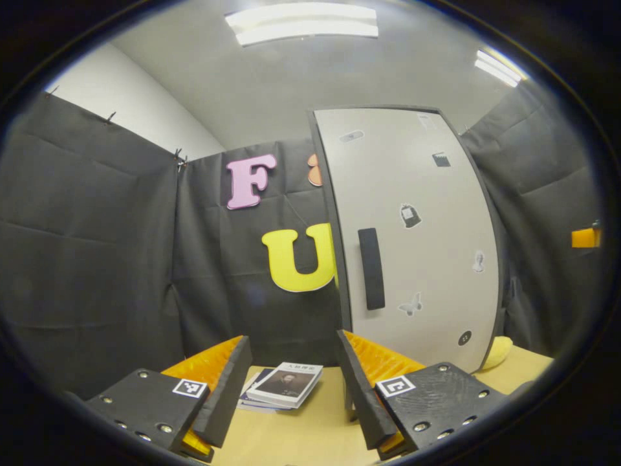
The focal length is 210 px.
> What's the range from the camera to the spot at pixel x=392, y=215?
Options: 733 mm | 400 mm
400 mm
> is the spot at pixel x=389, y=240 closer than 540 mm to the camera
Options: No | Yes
Yes
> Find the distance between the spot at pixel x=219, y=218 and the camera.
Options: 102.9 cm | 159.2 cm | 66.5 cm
102.9 cm
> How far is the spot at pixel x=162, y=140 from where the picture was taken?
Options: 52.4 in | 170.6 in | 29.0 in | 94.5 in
52.4 in
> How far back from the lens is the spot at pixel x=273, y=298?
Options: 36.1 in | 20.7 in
36.1 in
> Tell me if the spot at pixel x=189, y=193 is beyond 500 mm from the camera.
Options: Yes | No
Yes
